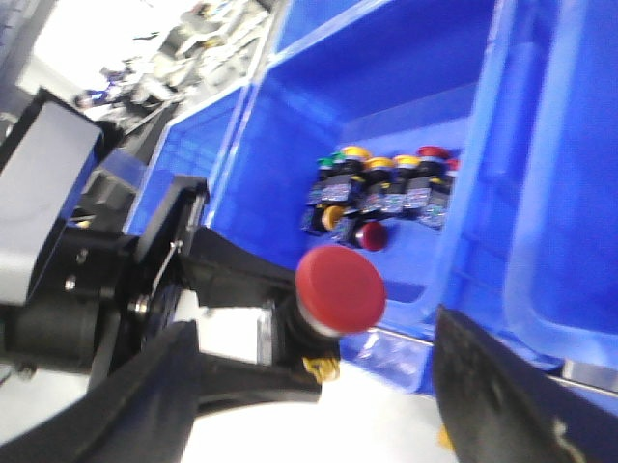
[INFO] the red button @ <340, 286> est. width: 0.035 metres.
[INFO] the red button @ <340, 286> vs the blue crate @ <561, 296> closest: The red button.
